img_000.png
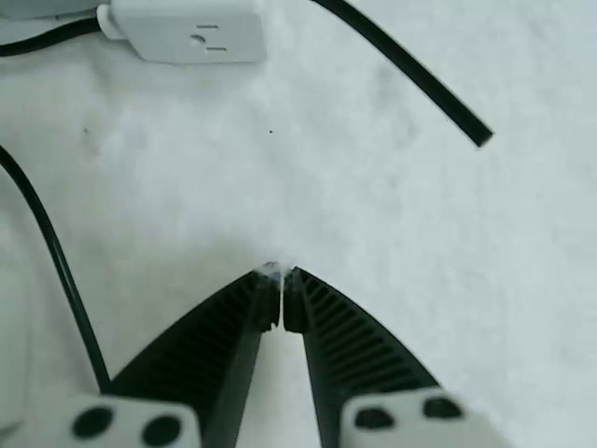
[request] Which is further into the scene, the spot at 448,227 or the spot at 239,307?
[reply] the spot at 448,227
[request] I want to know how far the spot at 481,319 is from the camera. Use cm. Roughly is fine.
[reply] 14 centimeters
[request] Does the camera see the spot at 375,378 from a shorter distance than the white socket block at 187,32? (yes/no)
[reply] yes
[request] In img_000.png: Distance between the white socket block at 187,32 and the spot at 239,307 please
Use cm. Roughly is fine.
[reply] 9 centimeters
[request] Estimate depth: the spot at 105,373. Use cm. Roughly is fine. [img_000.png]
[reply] 13 centimeters
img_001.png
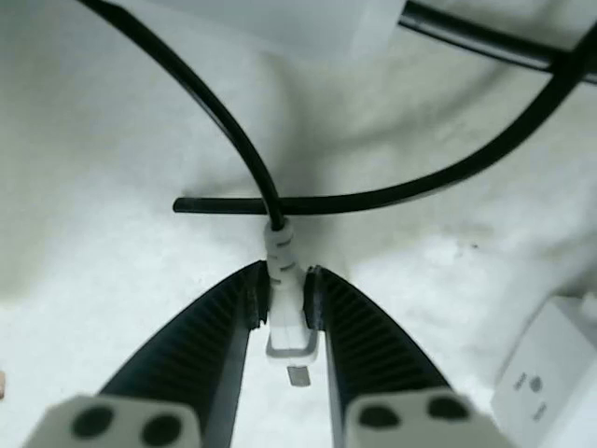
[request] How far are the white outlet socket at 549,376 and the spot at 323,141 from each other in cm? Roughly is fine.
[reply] 9 centimeters
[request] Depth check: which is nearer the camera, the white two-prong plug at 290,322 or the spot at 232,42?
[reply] the spot at 232,42
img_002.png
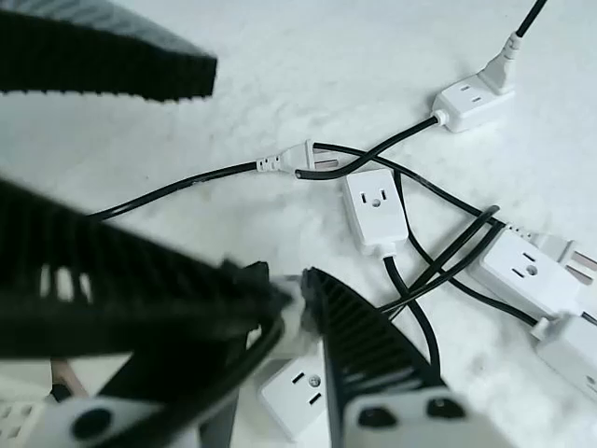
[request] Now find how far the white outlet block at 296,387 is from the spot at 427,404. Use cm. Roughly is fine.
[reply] 13 centimeters
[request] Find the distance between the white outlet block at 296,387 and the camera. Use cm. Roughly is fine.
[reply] 20 centimeters
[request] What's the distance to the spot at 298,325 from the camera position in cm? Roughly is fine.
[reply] 12 centimeters
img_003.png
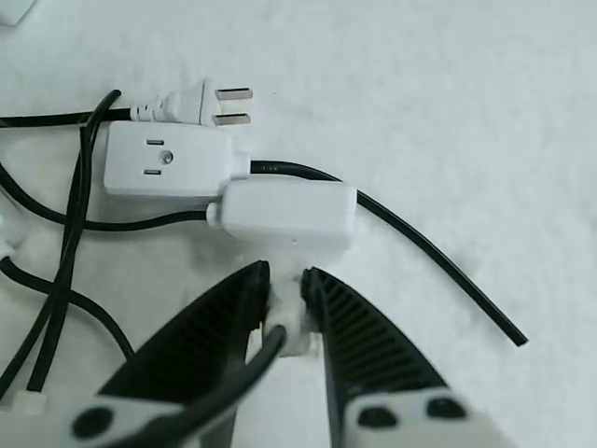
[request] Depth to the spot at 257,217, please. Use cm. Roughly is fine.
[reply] 15 centimeters
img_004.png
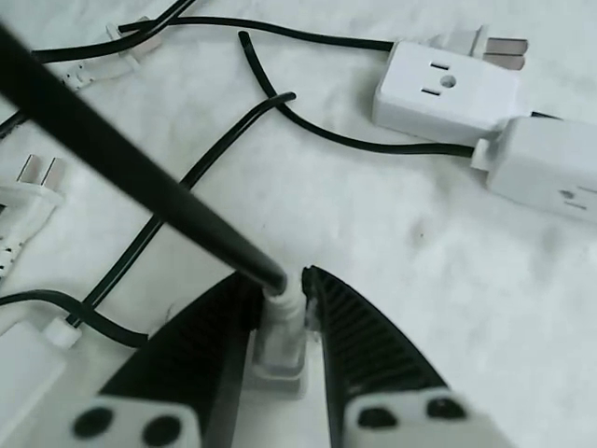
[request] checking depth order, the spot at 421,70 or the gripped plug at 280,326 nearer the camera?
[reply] the gripped plug at 280,326
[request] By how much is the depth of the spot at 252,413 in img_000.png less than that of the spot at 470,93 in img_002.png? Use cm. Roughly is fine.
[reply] 15 centimeters
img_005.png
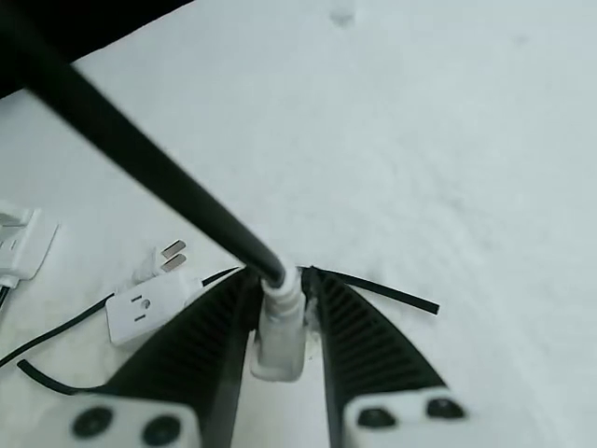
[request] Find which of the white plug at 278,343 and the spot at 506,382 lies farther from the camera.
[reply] the spot at 506,382
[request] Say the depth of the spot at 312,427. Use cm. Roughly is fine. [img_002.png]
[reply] 20 centimeters
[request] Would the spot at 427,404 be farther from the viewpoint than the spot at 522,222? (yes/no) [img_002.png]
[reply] no
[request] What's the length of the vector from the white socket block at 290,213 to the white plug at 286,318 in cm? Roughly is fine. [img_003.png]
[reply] 4 centimeters
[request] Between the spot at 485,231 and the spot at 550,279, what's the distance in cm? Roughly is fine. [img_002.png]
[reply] 5 centimeters
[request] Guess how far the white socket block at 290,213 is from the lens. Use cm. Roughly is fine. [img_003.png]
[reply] 15 centimeters
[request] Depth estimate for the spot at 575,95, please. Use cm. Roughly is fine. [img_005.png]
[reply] 23 centimeters
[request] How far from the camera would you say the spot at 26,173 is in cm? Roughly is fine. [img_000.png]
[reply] 14 centimeters
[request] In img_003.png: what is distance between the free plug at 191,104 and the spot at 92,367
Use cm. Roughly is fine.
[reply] 11 centimeters
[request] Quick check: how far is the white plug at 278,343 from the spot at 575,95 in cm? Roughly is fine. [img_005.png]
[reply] 22 centimeters
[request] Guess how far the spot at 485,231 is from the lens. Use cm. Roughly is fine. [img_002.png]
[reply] 25 centimeters
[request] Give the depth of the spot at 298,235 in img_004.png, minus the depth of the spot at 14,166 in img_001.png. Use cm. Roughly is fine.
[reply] 4 centimeters
